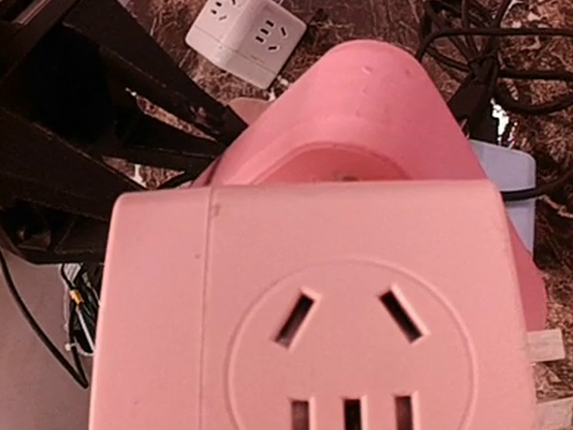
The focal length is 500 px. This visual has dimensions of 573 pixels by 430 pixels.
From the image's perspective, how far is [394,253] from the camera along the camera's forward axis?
0.065 metres

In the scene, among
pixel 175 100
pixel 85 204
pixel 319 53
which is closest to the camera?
pixel 85 204

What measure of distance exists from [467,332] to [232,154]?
78 mm

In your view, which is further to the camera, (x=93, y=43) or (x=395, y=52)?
(x=93, y=43)

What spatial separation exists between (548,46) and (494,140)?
62 millimetres

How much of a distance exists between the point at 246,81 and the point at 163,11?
20.8 cm

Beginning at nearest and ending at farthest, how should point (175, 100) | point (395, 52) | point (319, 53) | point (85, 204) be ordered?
1. point (395, 52)
2. point (85, 204)
3. point (175, 100)
4. point (319, 53)

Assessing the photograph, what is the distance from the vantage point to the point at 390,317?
61 millimetres

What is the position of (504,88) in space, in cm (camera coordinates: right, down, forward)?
(11.8, -6.9, 25.0)

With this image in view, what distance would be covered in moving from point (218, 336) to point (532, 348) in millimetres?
55

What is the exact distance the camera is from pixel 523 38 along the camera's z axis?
24.6 cm

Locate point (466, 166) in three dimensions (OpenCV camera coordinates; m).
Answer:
(0.037, -0.010, 0.100)

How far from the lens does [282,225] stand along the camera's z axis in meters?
0.069

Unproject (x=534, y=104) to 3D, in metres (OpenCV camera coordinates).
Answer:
(0.128, -0.057, 0.235)

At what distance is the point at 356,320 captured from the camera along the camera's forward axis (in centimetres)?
6.2

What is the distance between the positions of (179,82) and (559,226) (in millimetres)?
187

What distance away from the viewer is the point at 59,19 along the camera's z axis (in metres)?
0.133

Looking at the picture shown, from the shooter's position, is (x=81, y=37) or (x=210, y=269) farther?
(x=81, y=37)

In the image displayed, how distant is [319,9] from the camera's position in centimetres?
34.6

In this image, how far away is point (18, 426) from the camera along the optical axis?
1.855 feet

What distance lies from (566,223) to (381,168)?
176 millimetres

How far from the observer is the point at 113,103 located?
162mm

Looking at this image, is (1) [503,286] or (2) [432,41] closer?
(1) [503,286]
